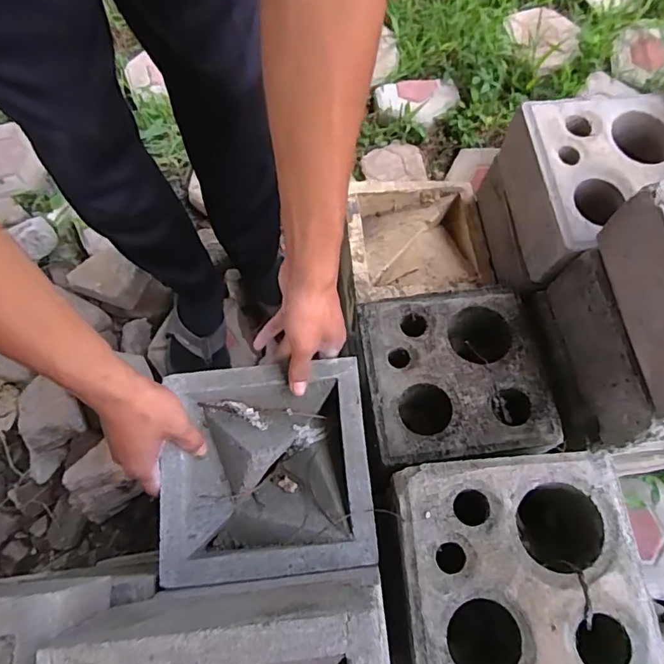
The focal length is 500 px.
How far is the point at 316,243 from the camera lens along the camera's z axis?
0.420m

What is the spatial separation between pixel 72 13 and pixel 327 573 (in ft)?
1.829

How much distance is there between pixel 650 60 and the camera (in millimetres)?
1203

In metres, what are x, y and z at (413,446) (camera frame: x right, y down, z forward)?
(0.087, 0.122, 0.528)

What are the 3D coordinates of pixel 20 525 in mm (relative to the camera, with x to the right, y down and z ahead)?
(-556, 347, 920)

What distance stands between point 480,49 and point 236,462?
1117mm

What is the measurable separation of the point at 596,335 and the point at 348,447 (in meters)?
0.282

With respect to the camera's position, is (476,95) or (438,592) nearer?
(438,592)

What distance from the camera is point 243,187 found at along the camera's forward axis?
0.653 m

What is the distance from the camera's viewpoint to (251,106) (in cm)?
54.5

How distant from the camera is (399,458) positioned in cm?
52.5

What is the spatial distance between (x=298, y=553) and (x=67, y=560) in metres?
0.627

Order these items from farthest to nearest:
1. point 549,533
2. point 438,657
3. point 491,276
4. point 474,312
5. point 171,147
1. point 171,147
2. point 491,276
3. point 474,312
4. point 549,533
5. point 438,657

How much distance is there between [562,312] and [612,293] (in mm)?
86

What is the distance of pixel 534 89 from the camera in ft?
3.980

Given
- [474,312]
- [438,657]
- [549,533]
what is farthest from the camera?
[474,312]

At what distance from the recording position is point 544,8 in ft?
4.051

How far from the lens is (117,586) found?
41.3cm

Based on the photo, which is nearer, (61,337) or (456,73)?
(61,337)

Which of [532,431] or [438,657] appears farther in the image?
[532,431]

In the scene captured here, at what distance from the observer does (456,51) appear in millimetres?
1206

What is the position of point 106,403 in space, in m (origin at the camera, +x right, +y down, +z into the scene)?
(-0.181, 0.058, 0.414)

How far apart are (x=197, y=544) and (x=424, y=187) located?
568 mm
